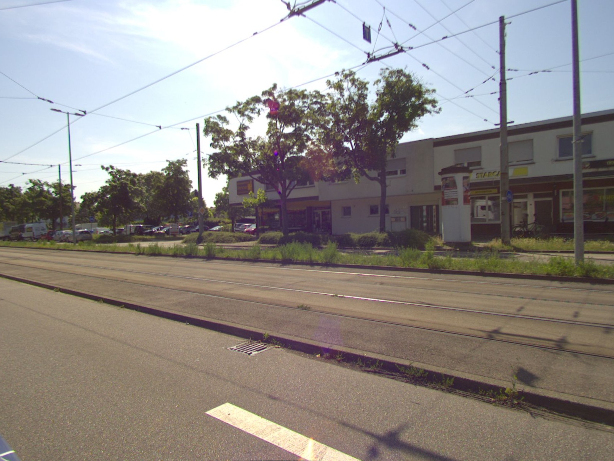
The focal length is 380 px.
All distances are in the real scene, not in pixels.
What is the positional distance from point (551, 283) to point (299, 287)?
18.0 ft

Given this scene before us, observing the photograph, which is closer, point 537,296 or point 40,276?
point 537,296

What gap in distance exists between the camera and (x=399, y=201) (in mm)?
31671

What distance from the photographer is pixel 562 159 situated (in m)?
23.6

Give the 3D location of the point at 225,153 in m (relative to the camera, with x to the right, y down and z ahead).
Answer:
(-6.05, -5.57, 28.13)

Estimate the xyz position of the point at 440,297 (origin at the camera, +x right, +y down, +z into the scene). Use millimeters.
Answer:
(2510, 1230, 7446)

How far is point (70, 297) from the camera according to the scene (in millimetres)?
8988

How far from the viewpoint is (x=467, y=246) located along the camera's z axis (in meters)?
20.5

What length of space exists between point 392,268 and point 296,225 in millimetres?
26539

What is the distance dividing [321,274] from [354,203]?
23458 millimetres

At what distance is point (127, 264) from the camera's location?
53.7ft

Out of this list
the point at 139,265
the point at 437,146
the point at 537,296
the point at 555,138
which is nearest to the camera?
the point at 537,296

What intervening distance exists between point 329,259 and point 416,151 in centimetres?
1859

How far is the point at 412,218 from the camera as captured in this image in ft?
103

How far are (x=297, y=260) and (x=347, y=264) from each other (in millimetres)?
2019

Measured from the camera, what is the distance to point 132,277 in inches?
457

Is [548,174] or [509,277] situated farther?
[548,174]

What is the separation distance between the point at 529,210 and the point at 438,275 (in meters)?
20.7

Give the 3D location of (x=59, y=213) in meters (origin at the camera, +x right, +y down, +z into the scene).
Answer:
(-36.79, -2.55, 54.48)

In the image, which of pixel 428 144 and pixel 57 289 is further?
pixel 428 144

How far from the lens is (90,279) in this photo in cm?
1169

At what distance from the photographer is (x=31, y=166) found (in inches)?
893

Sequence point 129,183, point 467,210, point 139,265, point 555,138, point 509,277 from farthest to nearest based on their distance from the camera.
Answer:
point 129,183, point 555,138, point 467,210, point 139,265, point 509,277
